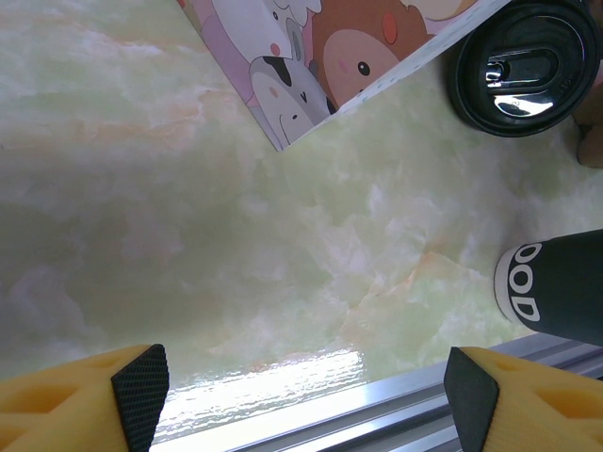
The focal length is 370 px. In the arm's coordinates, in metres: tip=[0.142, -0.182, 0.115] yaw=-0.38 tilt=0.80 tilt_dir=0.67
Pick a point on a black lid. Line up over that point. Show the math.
Black lid: at (526, 68)
Spot straight below the gripper: (214, 312)
Offset right in the image ~ 0.176 m
Offset up in the image ~ 0.150 m
Image right, in the arm's axes = (cos(yaw), sin(yaw)) = (cos(-0.38), sin(-0.38)) = (0.929, -0.371)
Image up, in the arm's axes = (-sin(yaw), cos(yaw)) = (0.371, 0.929)
Move = offset right * image right + offset up * image up = 0.176 * (0.929, -0.371) + 0.150 * (0.371, 0.929) = (0.219, 0.074) m
Goal = tip + move = (0.142, -0.182) + (0.219, 0.074) = (0.361, -0.108) m
Length of the move = sqrt(0.219**2 + 0.074**2) = 0.231 m
Lined up to begin with (within 0.02 m)? 0.231 >= 0.02, so no
